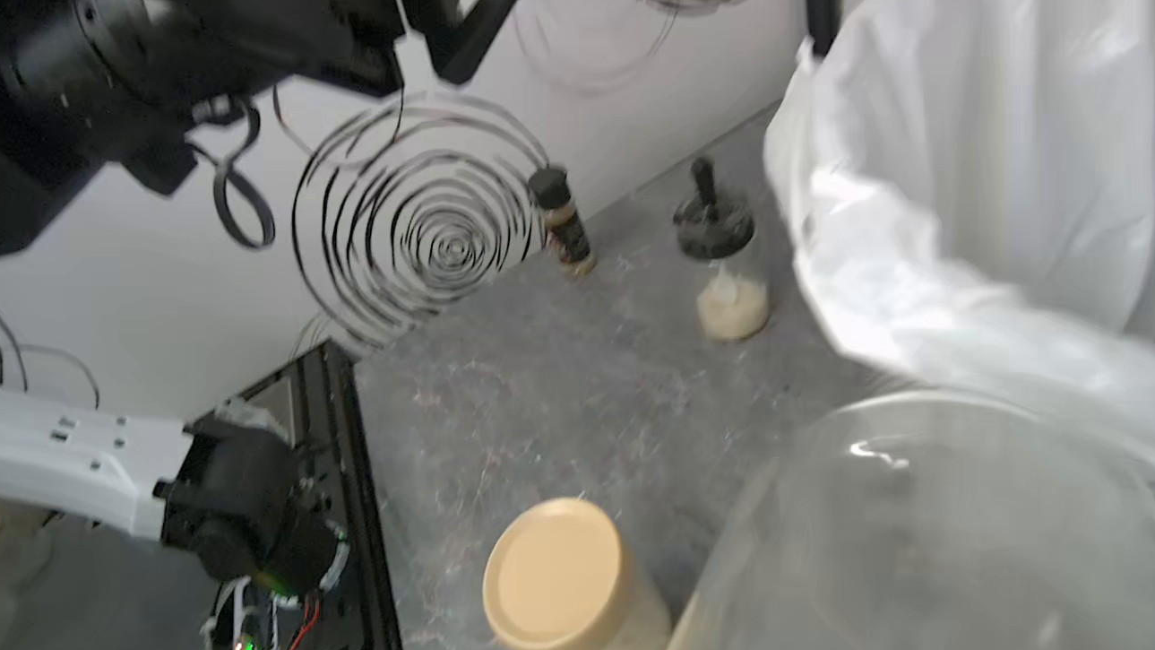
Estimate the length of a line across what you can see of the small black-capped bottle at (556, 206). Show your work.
True size ≈ 11.1 cm
Edge pixels: (543, 168), (580, 275)
Size in the image = √((580 - 543)² + (275 - 168)²) = 113 px
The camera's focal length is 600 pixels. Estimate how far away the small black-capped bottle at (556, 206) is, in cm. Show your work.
Distance = focal length · true size / size in the image = 600 · 11.1 / 113 = 58.9 cm
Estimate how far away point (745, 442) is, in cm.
46.4
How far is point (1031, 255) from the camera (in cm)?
27.2
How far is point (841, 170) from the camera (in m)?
0.16
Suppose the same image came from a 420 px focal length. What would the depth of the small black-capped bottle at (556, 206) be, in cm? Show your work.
Distance = focal length · true size / size in the image = 420 · 11.1 / 113 = 41.3 cm
